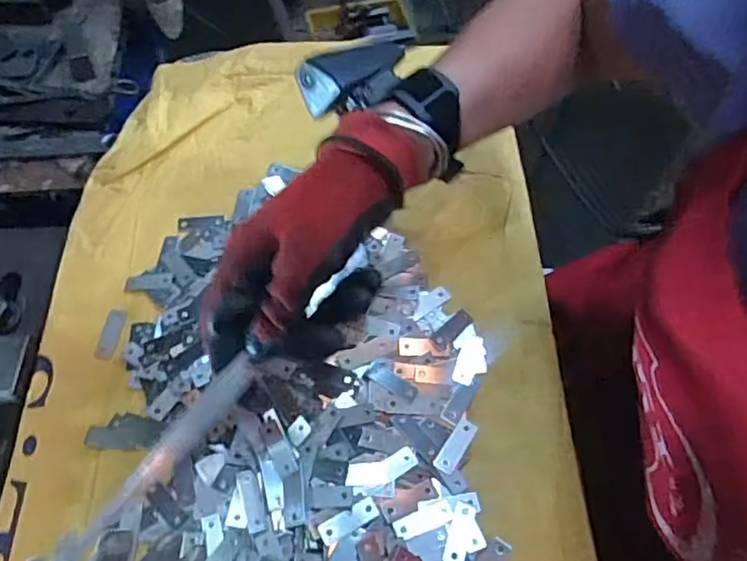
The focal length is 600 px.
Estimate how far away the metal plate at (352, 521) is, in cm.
33.9
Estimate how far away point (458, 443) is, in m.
0.367
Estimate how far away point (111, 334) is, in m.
0.418
